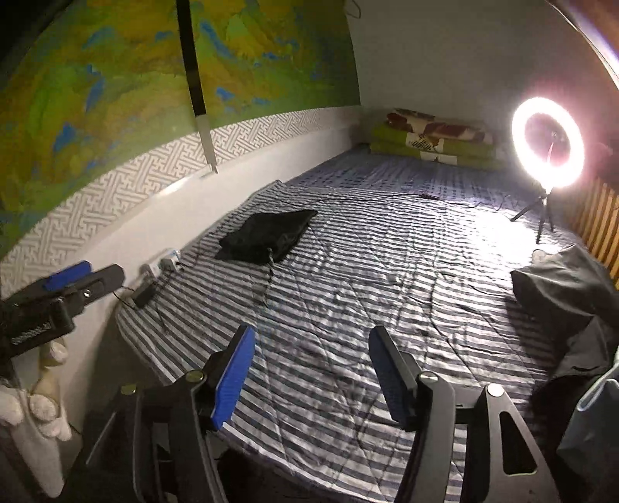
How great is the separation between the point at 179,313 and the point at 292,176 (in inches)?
37.74

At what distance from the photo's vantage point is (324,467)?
235 mm

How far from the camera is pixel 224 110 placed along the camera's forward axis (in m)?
0.715

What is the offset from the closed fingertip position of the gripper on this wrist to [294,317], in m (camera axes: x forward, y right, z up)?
(0.335, -0.032, -0.061)

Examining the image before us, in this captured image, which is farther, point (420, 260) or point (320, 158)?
point (320, 158)

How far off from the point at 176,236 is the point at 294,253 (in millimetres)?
459

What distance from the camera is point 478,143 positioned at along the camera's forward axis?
3.587 feet

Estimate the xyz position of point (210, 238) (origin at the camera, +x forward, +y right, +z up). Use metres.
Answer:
(0.803, -0.358, 0.105)

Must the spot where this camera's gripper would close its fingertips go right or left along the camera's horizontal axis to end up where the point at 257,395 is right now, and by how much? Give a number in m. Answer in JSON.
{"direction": "left", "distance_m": 0.085}

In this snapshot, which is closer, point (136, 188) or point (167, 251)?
point (136, 188)

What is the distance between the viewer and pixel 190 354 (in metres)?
0.419

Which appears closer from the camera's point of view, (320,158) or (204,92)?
(204,92)

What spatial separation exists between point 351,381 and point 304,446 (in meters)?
0.125

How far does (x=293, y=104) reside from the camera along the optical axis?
1024 mm

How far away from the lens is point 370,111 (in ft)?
5.318

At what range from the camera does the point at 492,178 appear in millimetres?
936

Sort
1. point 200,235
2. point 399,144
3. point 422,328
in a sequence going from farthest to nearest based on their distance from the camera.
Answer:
point 399,144 → point 200,235 → point 422,328

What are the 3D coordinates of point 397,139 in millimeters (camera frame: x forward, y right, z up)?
(1363, 582, 857)

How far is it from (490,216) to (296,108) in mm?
1040

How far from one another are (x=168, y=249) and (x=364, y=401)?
74.0 centimetres

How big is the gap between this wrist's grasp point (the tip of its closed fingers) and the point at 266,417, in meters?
0.269

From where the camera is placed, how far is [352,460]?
0.238m

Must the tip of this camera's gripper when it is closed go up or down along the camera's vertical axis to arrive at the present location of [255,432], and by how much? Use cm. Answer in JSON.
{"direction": "down", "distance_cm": 20.7}

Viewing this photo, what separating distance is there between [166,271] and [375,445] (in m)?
0.741

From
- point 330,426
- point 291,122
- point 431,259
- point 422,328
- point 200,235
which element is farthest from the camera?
point 291,122

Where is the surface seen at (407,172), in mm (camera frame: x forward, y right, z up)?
(1073, 491, 482)

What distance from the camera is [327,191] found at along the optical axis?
96.8 centimetres
